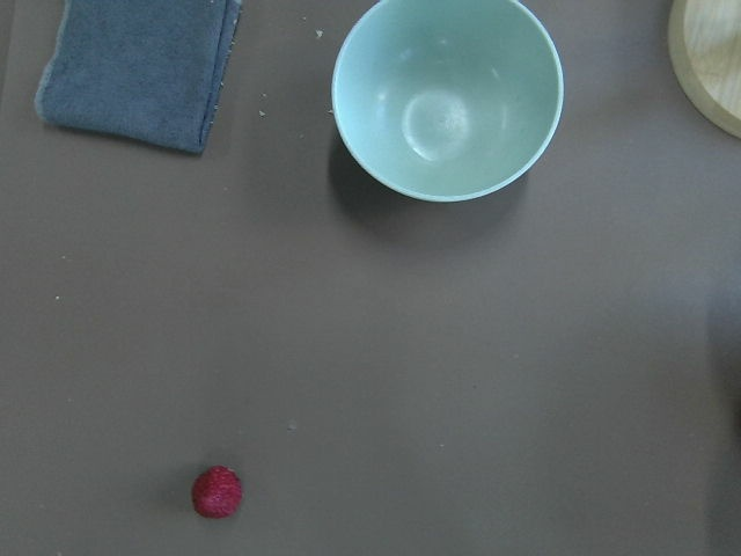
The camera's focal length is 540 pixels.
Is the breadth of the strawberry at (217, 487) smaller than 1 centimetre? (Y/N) N.
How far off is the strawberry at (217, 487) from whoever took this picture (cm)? 33.4
